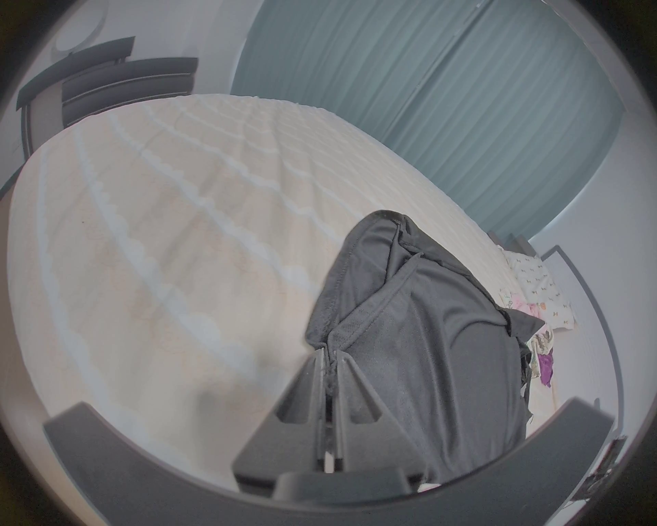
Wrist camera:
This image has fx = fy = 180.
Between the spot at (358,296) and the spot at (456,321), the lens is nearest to the spot at (358,296).
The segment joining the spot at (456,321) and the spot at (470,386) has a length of 3.5 inches.
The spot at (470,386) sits 6.0 inches from the camera.
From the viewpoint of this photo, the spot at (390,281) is 7.0 inches away.
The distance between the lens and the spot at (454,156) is 42.2 inches.
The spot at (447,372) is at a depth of 5.5 inches.
